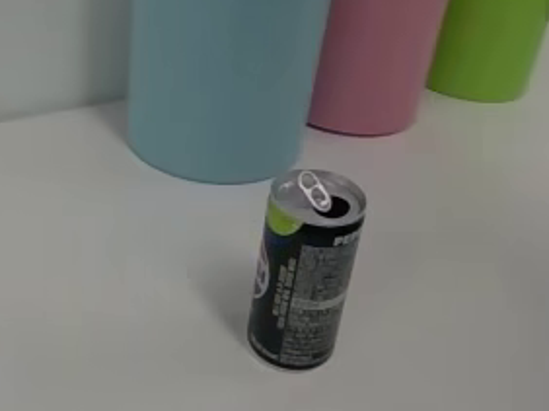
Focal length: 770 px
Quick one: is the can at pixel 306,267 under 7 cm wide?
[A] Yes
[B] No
A

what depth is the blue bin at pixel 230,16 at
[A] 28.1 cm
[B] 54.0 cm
B

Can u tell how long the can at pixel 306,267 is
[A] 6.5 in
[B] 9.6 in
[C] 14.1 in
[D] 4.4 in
D

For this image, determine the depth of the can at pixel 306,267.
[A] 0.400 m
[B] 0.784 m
A

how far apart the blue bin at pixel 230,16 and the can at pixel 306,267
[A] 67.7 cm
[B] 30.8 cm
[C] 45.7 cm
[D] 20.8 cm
D

